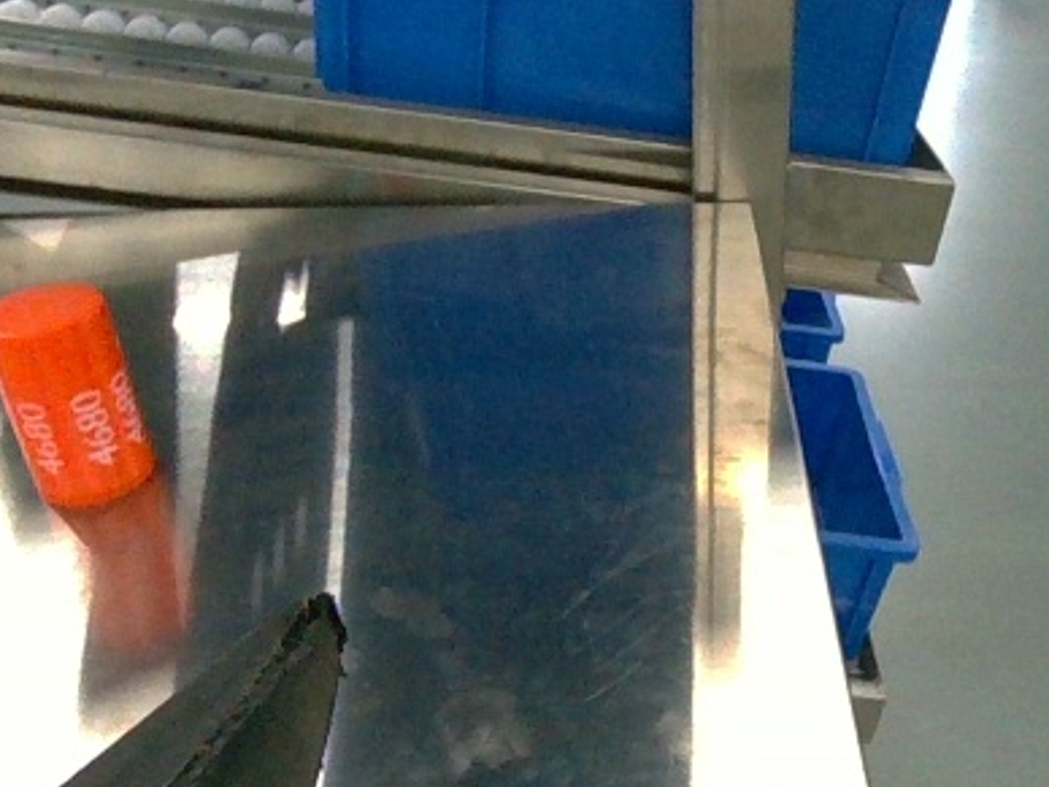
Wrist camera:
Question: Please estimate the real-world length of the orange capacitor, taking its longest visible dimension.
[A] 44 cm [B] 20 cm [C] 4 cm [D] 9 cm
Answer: D

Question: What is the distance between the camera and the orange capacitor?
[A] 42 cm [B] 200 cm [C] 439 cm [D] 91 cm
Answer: A

